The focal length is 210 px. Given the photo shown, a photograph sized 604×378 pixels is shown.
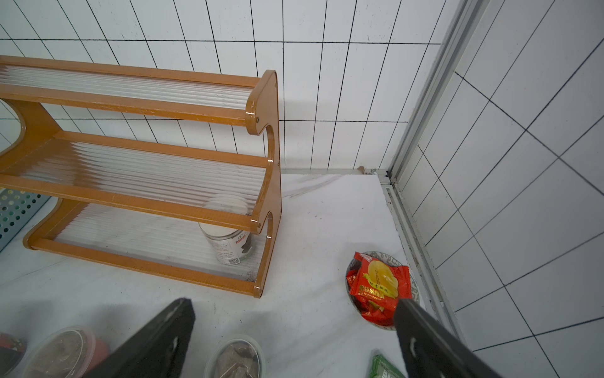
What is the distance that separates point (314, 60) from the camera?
43.8 centimetres

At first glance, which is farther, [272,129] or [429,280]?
[429,280]

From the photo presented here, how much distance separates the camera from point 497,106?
0.334 metres

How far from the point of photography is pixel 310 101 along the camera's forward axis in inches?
19.59

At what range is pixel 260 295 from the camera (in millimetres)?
382

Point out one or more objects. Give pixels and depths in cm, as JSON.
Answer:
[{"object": "labelled jar", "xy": [228, 243], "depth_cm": 35.5}]

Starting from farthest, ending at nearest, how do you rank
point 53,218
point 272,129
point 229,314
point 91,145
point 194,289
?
point 53,218 → point 91,145 → point 194,289 → point 229,314 → point 272,129

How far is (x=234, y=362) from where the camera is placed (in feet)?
0.913

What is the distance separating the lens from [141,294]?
15.40 inches

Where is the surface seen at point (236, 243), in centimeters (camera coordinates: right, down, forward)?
(-9.9, 8.8, 36.6)

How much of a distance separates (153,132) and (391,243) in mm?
640

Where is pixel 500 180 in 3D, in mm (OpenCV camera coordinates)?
(324, -12, 329)

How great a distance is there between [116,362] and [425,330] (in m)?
0.100

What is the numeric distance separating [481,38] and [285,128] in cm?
40.1

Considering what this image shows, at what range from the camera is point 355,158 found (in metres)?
0.613

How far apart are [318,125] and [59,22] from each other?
1.770 feet

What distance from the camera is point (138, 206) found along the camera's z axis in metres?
0.324

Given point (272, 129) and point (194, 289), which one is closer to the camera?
point (272, 129)
